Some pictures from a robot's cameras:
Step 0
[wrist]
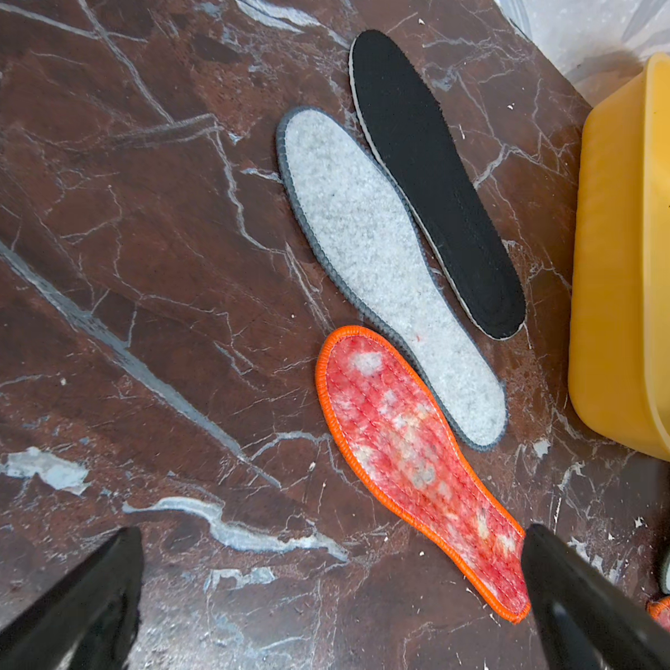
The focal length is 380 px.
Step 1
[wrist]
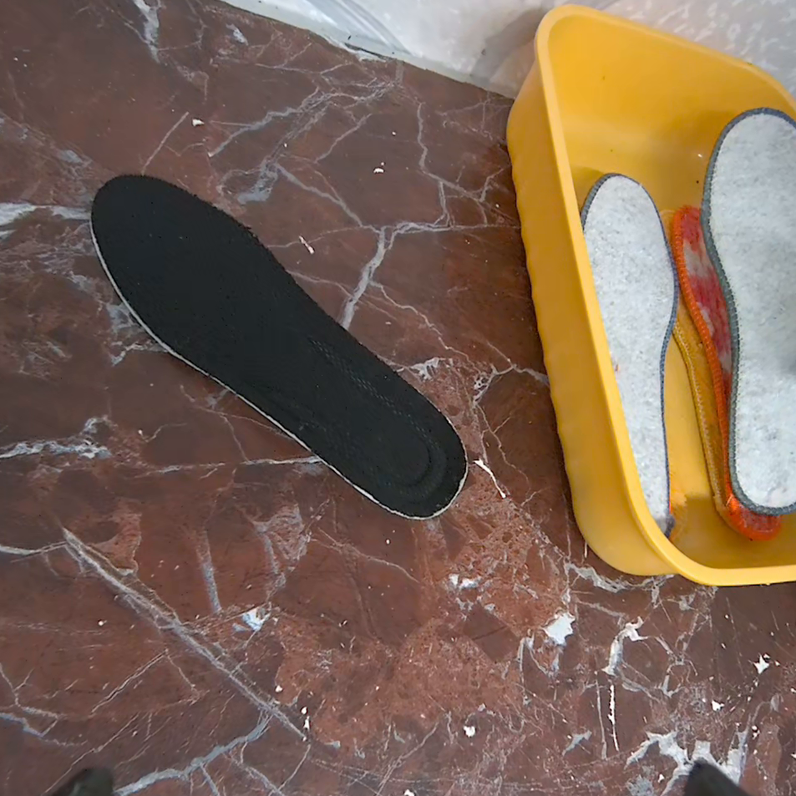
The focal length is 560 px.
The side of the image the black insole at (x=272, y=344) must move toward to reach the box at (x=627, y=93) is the right.
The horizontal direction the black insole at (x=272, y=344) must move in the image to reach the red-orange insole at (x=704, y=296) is right.
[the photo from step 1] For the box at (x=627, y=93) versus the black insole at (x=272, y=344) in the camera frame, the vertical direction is up.
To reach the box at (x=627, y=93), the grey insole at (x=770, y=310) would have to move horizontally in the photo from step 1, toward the left.
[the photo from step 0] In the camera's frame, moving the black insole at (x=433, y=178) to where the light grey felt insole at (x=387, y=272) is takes 0.039 m left, 0.072 m down and 0.031 m back.
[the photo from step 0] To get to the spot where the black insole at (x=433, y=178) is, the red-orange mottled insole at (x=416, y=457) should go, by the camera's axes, 0.022 m right, 0.187 m up and 0.039 m forward.
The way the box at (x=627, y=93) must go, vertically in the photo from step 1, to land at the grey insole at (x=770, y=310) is down.
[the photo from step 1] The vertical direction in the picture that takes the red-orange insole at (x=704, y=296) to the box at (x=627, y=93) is up.
